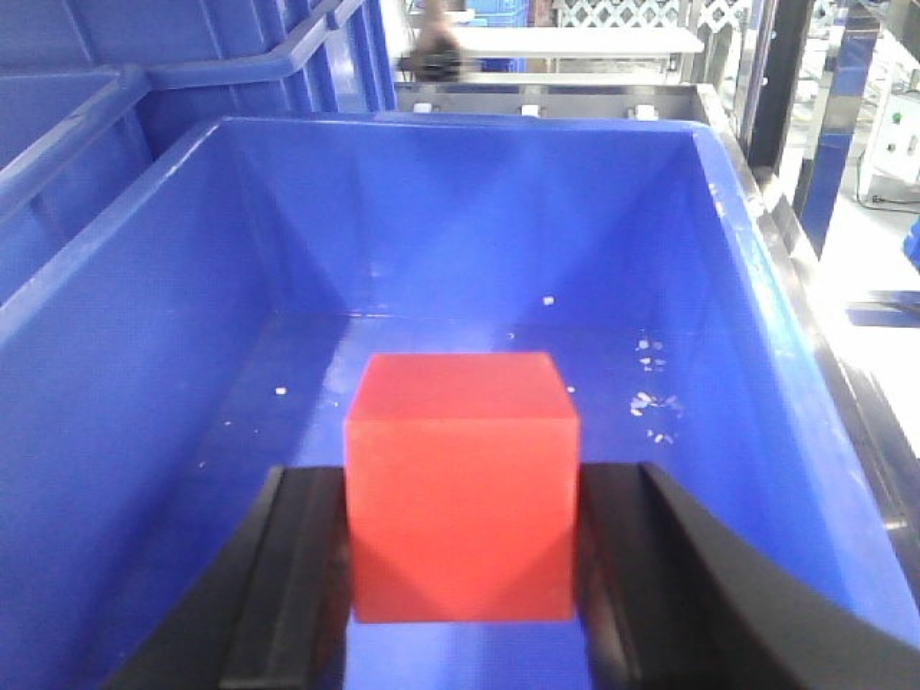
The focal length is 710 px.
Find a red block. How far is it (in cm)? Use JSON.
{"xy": [462, 482], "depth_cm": 10.5}
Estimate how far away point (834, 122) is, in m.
0.83
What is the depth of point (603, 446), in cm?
47.7
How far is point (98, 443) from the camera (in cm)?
37.8
